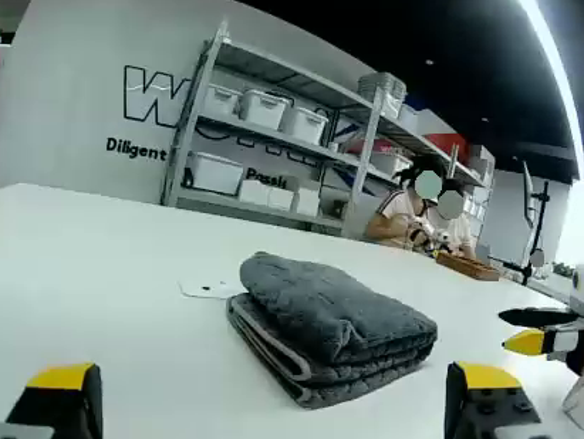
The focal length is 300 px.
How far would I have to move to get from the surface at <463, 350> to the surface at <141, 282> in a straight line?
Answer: approximately 440 mm
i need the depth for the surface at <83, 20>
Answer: approximately 1609 mm
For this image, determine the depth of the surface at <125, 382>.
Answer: approximately 154 mm
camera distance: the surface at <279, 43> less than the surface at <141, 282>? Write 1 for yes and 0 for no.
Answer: 0
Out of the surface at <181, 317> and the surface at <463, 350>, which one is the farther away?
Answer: the surface at <463, 350>
